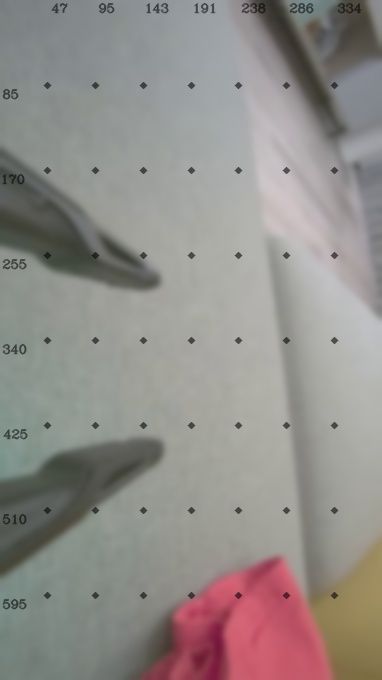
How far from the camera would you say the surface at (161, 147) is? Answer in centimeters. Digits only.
24.9
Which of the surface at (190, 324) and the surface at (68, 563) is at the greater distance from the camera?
surface at (190, 324)
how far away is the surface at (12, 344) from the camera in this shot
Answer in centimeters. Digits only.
14.3
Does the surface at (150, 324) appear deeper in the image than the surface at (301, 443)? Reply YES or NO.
NO
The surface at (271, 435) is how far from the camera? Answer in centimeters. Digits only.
31.2
